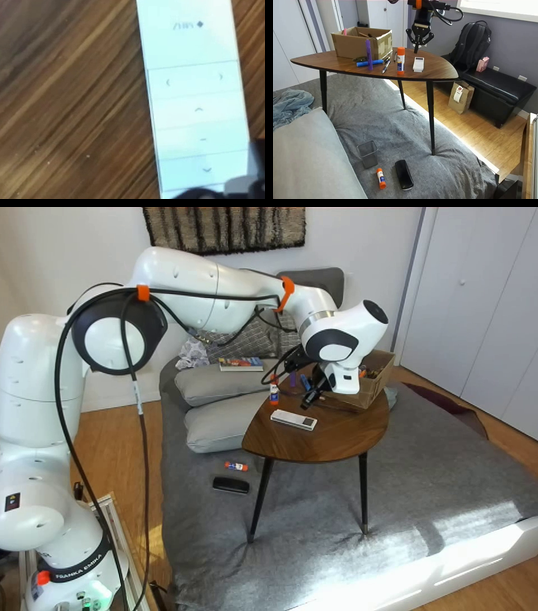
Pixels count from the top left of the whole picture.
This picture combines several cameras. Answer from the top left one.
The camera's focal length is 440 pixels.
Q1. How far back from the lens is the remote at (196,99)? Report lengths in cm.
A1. 20

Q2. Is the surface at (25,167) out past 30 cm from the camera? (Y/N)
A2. N

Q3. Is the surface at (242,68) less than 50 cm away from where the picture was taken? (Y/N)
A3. Y

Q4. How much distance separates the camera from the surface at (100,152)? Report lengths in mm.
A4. 213

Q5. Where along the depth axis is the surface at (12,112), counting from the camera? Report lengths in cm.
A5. 22

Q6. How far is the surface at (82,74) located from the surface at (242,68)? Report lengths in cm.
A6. 8

